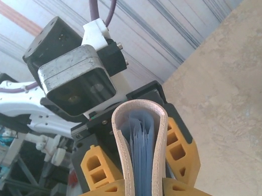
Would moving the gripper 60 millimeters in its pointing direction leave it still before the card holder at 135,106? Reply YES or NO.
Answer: NO
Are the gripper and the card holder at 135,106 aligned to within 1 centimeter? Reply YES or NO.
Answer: NO
